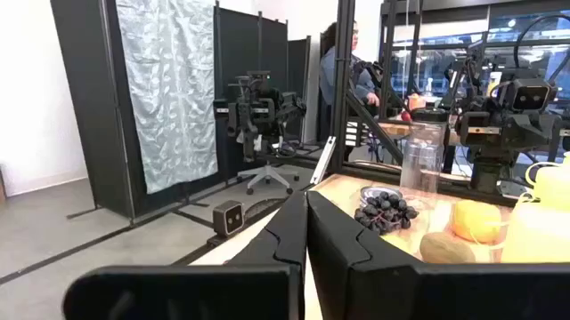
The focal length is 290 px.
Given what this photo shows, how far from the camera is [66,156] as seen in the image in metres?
2.689

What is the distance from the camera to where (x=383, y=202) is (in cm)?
53.3

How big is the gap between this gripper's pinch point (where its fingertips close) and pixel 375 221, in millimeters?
431

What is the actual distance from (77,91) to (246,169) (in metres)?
1.615

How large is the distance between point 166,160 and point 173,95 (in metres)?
0.502

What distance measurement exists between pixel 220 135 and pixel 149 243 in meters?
1.127

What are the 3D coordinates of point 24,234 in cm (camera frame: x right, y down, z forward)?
(-181.0, 53.9, 200.2)

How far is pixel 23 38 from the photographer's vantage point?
2272mm

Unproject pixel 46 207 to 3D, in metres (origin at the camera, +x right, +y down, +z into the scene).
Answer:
(-1.986, 0.423, 2.401)

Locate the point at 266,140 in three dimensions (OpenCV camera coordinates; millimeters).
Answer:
(-54, -53, 935)

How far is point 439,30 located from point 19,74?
4.153 metres

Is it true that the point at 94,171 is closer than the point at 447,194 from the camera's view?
No

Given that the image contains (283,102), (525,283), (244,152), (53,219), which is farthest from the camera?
(53,219)

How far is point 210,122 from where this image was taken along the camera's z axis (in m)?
2.537

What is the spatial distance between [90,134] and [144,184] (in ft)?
1.760

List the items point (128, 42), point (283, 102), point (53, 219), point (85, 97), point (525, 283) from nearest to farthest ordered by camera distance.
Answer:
point (525, 283) < point (283, 102) < point (128, 42) < point (85, 97) < point (53, 219)

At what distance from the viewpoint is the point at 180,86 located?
7.276 ft

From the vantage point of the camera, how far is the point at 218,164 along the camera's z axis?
2761mm

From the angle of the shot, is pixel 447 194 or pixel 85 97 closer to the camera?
pixel 447 194

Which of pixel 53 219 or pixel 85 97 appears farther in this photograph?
pixel 53 219

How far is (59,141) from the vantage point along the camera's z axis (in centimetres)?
260.9

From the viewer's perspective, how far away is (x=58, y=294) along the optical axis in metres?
1.478

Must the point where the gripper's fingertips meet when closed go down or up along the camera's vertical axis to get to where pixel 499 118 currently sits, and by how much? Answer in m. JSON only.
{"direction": "up", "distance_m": 0.087}

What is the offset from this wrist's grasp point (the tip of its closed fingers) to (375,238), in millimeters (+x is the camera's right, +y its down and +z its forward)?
(11, 1, -40)

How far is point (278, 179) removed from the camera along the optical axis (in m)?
2.910

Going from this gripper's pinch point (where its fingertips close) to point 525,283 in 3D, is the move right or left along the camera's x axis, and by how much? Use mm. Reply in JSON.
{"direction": "right", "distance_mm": 18}

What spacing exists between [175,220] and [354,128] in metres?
1.844
